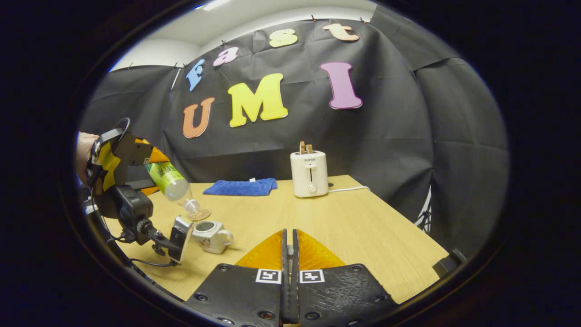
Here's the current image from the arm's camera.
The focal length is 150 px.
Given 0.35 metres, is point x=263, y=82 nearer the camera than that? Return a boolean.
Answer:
False
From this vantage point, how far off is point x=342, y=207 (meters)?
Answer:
0.378
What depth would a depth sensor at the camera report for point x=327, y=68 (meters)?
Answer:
0.535
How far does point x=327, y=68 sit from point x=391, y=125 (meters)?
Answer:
0.443
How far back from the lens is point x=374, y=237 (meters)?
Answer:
0.213
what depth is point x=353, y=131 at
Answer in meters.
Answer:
0.621
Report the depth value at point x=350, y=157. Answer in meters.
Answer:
0.672
